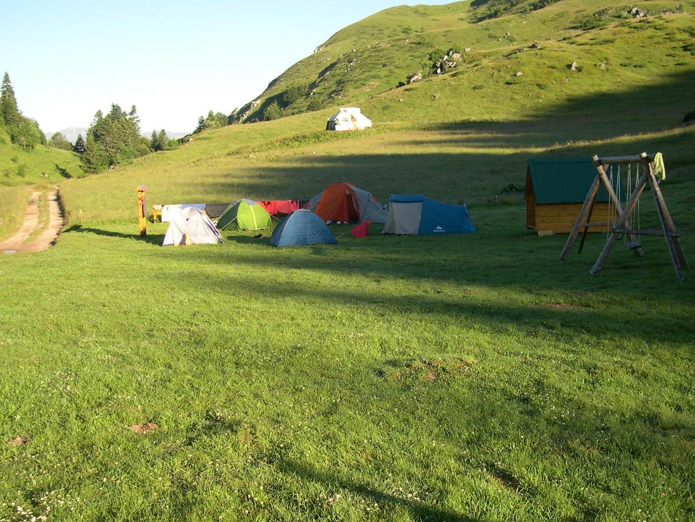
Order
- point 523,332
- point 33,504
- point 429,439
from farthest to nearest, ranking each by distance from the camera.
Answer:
1. point 523,332
2. point 429,439
3. point 33,504

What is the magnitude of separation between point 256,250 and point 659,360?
55.2ft

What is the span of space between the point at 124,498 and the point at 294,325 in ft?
19.2

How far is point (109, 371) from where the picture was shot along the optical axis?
8179 mm

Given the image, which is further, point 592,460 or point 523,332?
point 523,332

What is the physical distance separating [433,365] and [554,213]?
627 inches

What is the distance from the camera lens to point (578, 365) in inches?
313

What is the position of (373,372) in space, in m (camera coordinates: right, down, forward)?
(0.34, 1.43, 7.94)

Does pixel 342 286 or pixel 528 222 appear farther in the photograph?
pixel 528 222

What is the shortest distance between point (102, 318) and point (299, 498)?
26.6 feet

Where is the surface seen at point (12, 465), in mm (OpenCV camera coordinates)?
(-2986, 1822, 5523)

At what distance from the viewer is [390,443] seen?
573cm

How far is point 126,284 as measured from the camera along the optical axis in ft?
52.2

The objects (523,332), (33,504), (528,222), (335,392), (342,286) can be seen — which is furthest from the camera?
(528,222)

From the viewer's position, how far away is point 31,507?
480cm

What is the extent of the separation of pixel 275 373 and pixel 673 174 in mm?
29814

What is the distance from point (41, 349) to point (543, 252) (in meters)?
14.1

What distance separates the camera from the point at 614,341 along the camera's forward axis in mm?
9091

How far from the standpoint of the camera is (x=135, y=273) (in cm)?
1790

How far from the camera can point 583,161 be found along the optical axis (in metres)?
23.2

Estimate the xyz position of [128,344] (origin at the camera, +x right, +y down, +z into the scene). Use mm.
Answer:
(-3436, 1314, 9683)

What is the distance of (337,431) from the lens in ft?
19.8

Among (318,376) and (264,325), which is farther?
(264,325)
